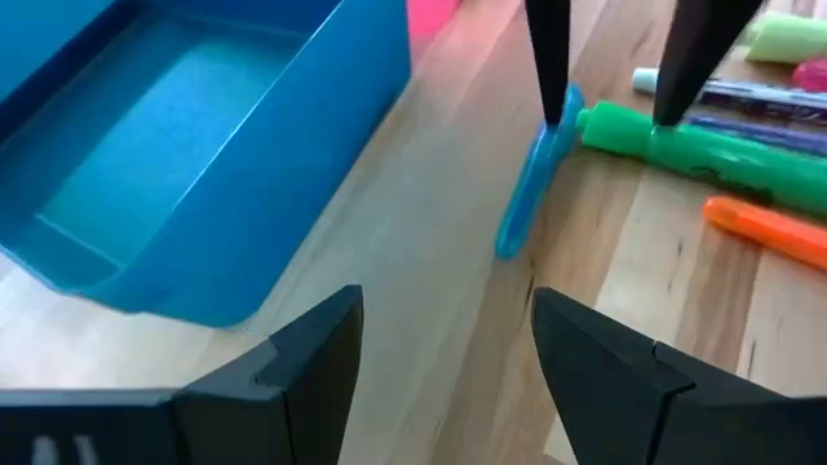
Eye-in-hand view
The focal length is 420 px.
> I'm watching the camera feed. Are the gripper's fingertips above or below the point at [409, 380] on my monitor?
above
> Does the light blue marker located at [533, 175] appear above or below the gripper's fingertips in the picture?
above
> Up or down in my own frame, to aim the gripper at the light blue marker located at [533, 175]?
up
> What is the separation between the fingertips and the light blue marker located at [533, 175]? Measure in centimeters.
8.5
